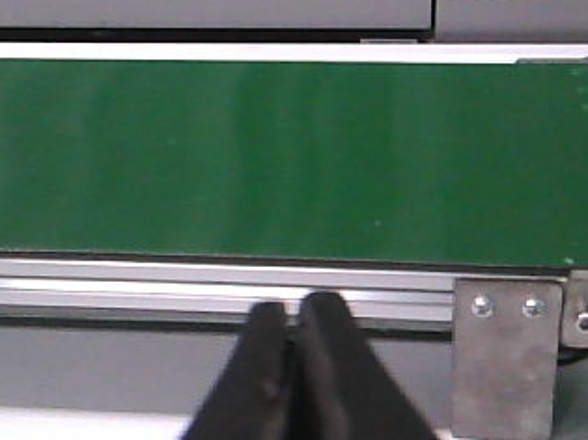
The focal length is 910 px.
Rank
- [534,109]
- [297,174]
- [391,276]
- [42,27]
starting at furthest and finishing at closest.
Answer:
[42,27], [534,109], [297,174], [391,276]

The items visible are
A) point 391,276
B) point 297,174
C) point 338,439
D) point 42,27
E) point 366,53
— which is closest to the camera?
point 338,439

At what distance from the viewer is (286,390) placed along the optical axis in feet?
0.301

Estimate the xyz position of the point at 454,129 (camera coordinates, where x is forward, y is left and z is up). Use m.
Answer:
(0.361, -0.064, 0.036)

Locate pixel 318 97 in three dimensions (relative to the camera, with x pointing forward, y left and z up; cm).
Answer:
(38.8, -1.0, 5.2)

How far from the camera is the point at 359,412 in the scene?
0.286 feet

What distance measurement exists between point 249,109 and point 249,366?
295mm

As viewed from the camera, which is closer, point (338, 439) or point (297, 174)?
point (338, 439)

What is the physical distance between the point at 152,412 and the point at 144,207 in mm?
77

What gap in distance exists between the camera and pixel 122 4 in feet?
1.982

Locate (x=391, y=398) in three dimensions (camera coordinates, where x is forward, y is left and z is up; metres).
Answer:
(0.090, -0.009, -0.017)

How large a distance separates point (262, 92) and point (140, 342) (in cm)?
11.6

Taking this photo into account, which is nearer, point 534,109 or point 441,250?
point 441,250

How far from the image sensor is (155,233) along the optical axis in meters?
0.318

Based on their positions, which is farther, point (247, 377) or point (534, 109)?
point (534, 109)

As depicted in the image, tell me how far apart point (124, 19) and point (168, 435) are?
0.350 m

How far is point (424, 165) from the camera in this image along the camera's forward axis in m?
0.342

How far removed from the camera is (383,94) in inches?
15.26

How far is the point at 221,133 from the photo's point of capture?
1.215 ft

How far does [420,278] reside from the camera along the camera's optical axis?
29.4 centimetres

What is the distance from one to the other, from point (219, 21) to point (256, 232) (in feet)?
1.039

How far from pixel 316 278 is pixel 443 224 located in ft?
0.157

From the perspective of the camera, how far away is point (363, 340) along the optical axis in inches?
3.95
